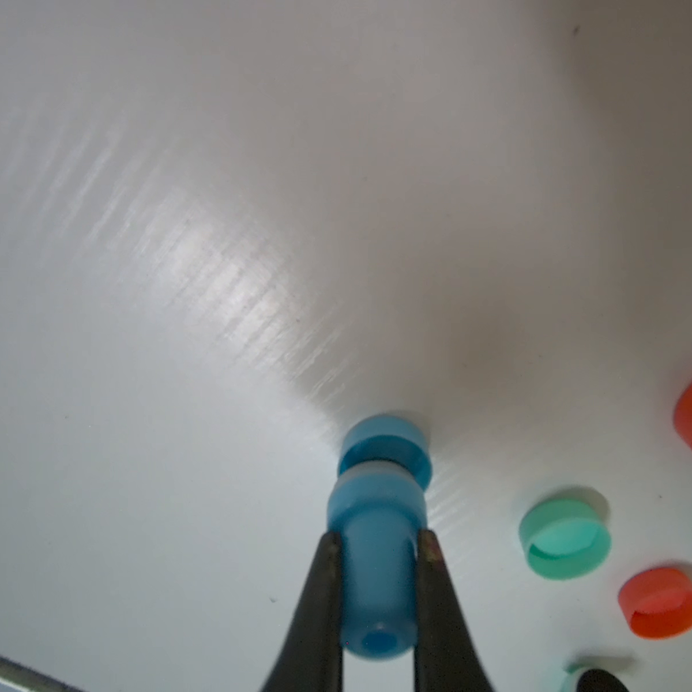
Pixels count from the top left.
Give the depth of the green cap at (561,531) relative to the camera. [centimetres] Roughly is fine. Approximately 12 centimetres.
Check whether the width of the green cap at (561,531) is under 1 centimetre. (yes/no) No.
